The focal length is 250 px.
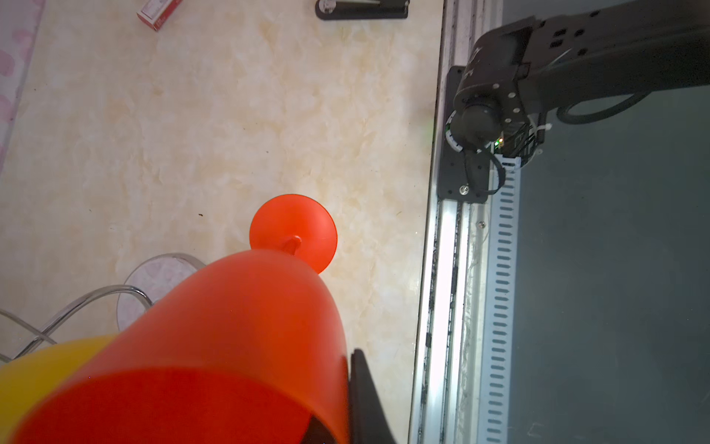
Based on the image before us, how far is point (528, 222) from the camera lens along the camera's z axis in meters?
0.363

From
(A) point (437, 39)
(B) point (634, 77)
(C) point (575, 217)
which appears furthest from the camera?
(A) point (437, 39)

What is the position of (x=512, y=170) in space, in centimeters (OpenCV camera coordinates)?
(25.2, -7.3, 37.3)

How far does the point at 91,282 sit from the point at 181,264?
0.159 m

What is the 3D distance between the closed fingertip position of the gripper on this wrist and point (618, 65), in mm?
269

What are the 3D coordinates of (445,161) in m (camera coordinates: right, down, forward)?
(0.150, -0.084, 0.370)

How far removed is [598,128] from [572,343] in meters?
0.297

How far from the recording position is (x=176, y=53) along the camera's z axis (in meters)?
0.421

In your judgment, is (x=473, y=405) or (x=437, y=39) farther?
(x=437, y=39)

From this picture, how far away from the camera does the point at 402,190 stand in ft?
1.243

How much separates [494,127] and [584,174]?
0.221 m

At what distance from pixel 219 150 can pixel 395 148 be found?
28.0cm

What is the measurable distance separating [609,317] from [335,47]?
1.816ft

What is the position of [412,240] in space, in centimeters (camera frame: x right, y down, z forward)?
(10.0, 2.6, 37.0)

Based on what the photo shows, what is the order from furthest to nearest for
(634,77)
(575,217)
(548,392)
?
(575,217) → (548,392) → (634,77)

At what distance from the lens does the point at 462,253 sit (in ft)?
1.198

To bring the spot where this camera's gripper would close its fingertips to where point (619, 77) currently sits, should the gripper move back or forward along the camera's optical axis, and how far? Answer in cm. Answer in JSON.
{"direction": "forward", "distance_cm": 9.0}

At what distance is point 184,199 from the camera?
0.393 m

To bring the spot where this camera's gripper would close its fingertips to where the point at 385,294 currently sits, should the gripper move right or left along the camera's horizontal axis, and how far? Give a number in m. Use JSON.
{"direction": "right", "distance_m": 0.060}

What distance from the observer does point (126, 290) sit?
36.0 cm

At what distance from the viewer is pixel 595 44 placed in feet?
0.620

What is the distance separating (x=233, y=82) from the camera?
0.410 metres

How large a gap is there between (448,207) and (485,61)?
0.180 m

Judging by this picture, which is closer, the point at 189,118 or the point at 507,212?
the point at 507,212

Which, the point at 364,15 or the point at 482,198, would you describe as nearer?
the point at 482,198

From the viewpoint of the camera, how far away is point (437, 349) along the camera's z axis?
353 millimetres

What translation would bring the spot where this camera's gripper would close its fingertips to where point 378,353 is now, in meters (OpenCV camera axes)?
(0.048, 0.125, 0.262)
